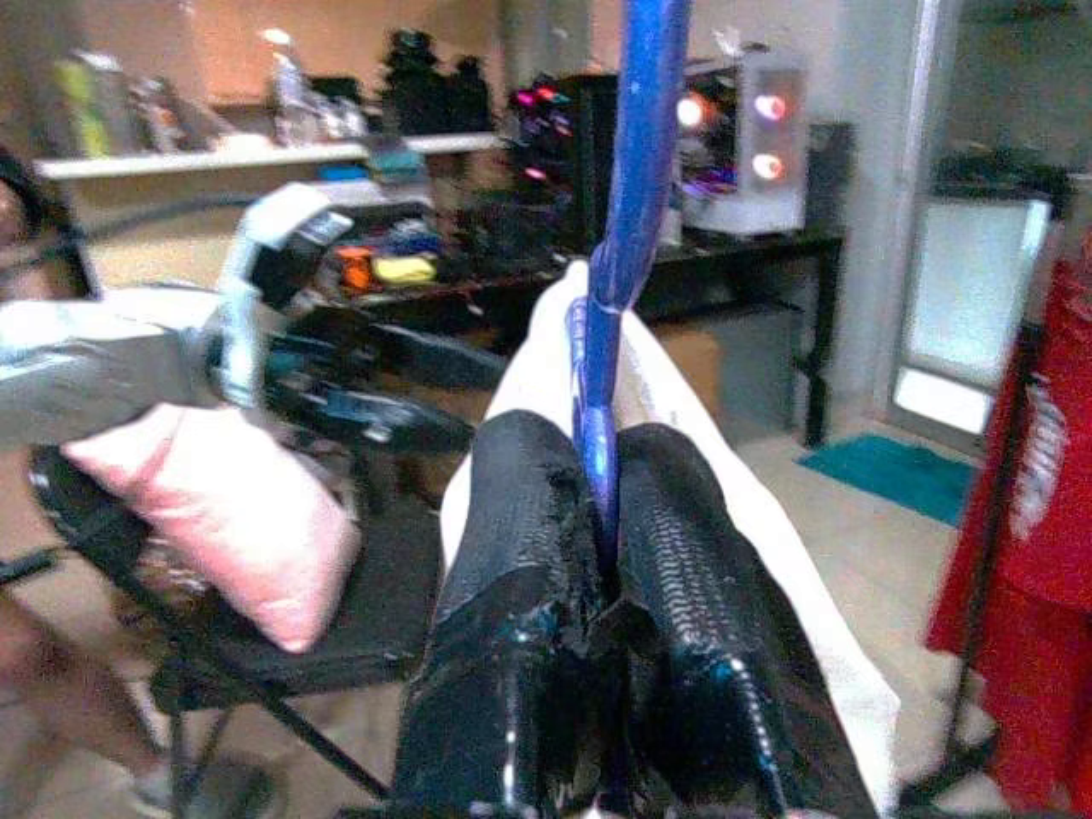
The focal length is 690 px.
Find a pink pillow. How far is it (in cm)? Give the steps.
Pixel: (207, 476)
Endpoints: (181, 554), (279, 445)
Size in pixels = sqrt((279 - 181)^2 + (554 - 445)^2) = 147 px
True size: about 18.6 cm
Depth = focal length * true size / size in pixels = 690 * 18.6 / 147 = 87.3 cm
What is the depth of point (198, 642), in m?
0.851
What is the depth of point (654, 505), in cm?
7.5
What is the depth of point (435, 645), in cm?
6.3
